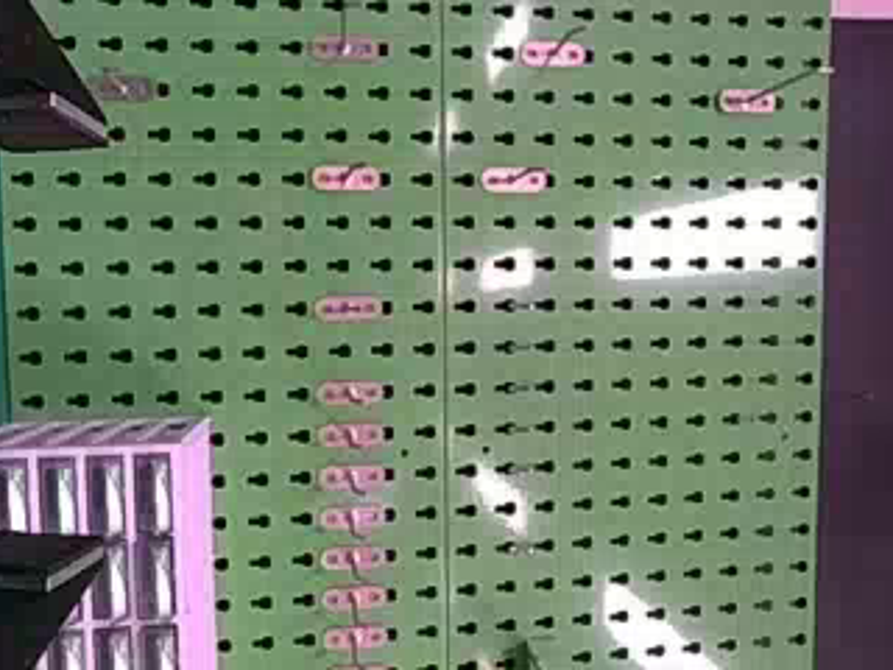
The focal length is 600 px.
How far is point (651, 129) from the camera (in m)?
0.712
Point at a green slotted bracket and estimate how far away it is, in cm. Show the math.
Pixel: (593, 353)
Edge pixels: (9, 335), (819, 335)
Span in pixels = 819 − 9 = 810 px
True span ≈ 95.7 cm
Depth = focal length × true span / span in pixels = 600 × 95.7 / 810 = 70.9 cm
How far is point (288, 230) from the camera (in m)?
0.675
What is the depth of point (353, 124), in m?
0.677
